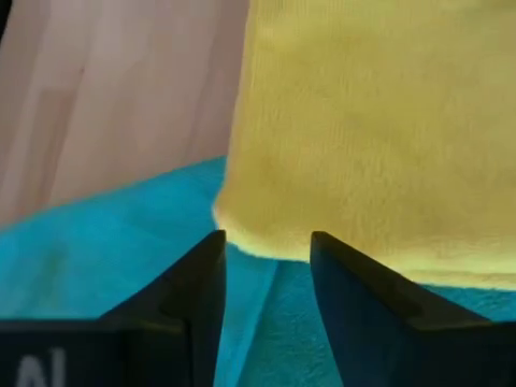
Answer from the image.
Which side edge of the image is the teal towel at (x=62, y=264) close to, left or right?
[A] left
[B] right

A

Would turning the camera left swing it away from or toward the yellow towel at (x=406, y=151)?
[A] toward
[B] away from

B

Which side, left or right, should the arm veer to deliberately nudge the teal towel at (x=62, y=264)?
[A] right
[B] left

B

